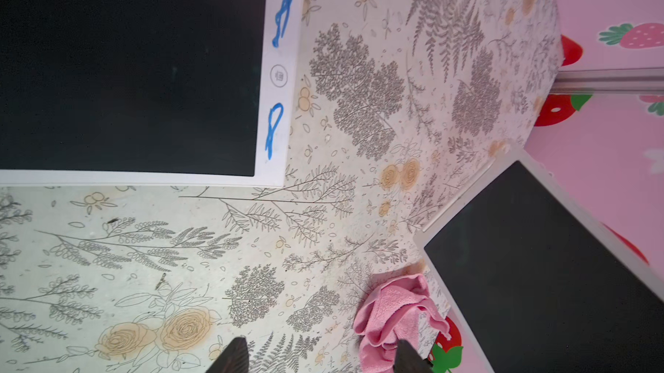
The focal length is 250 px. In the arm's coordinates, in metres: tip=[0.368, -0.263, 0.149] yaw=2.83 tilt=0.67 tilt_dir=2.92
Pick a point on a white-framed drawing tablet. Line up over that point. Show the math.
White-framed drawing tablet: pixel (553, 293)
Going straight down, the gripper lands at: (221, 220)
Gap right in the image ≈ 0.220 m
Gap up in the image ≈ -0.067 m
Image right, in the arm's axes = (cos(yaw), sin(yaw)) = (cos(2.83), sin(2.83)) = (-0.952, 0.307)
Image up, in the arm's axes = (-sin(yaw), cos(yaw)) = (-0.307, -0.952)
Move = gap right × image right + gap up × image up = 0.220 × (-0.952, 0.307) + (-0.067) × (-0.307, -0.952) = (-0.189, 0.131) m
Target = tip + move = (0.368, -0.263) + (-0.189, 0.131) = (0.179, -0.132) m
Length of the move = √((-0.189)² + 0.131²) = 0.230 m
Lined up before moving (within 0.02 m)? 0.230 ≥ 0.02, so no
